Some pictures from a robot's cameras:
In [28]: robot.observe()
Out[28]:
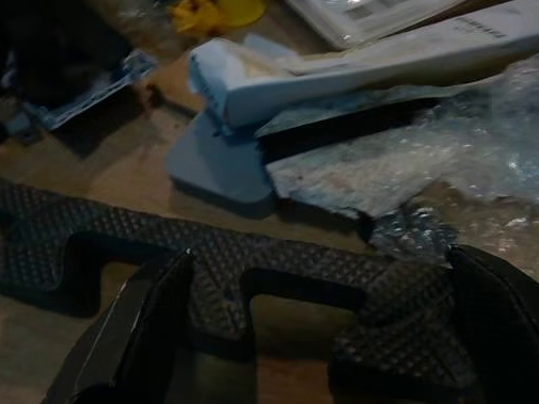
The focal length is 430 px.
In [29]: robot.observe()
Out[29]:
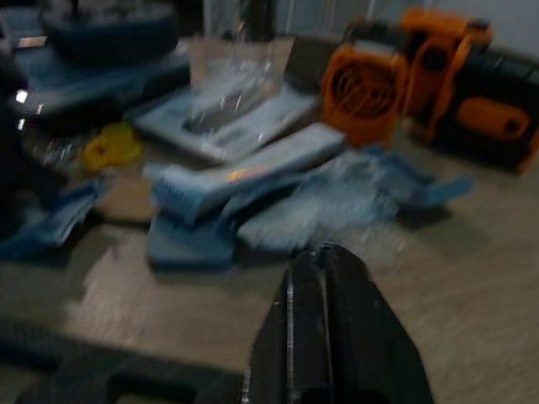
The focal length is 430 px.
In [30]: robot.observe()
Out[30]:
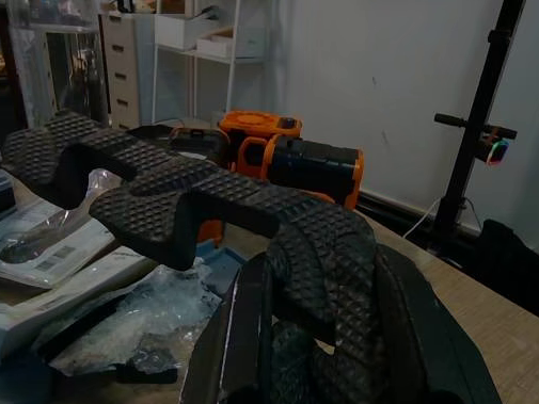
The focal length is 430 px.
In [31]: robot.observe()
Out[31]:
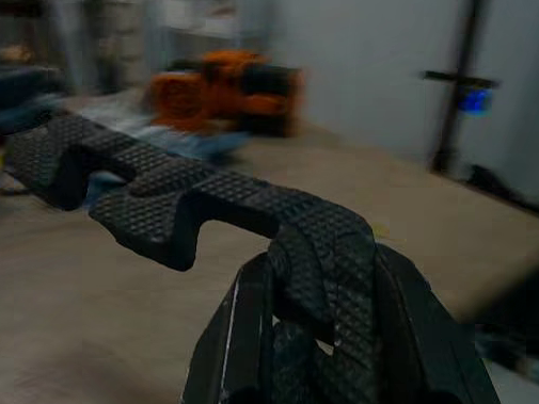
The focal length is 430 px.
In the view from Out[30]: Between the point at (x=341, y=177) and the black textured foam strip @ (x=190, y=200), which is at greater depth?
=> It's the point at (x=341, y=177).
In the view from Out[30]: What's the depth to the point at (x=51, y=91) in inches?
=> That's 16.3 inches.
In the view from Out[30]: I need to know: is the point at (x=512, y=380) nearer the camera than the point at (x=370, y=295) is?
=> no
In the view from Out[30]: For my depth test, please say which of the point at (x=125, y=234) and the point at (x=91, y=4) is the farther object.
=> The more distant is the point at (x=91, y=4).
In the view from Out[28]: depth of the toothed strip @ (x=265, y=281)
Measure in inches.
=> About 4.4 inches.
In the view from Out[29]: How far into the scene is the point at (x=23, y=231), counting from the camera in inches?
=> Approximately 9.0 inches.
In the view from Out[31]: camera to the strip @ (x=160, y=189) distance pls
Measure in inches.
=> 4.6 inches from the camera.
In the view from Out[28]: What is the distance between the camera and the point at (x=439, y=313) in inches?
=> I'd estimate 3.6 inches.
